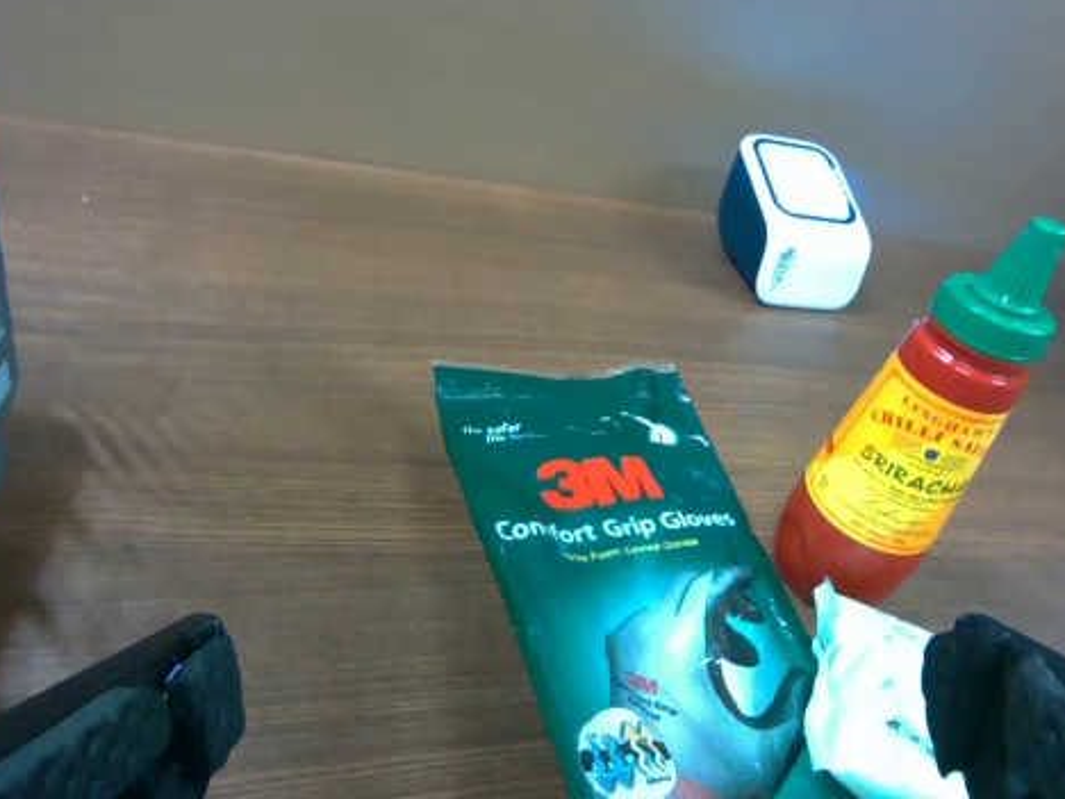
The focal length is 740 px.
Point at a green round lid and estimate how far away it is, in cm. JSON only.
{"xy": [988, 310], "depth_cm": 25.5}
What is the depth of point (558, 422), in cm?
36.2
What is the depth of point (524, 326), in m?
0.457
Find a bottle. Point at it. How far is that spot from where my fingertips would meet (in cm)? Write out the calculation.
Where the fingertips would meet: at (586, 651), depth ≈ 9.5 cm
Bottle: at (877, 492), depth ≈ 29.6 cm
Ahead = object depth - fingertip depth = 29.6 - 9.5 = 20.1 cm
Right of the fingertips ≈ 11.5 cm
Down from the fingertips ≈ 0.7 cm
Distance = √(ahead² + right² + down²) = √(20.1² + 11.5² + 0.7²) = 23.2 cm
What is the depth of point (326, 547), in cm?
30.3
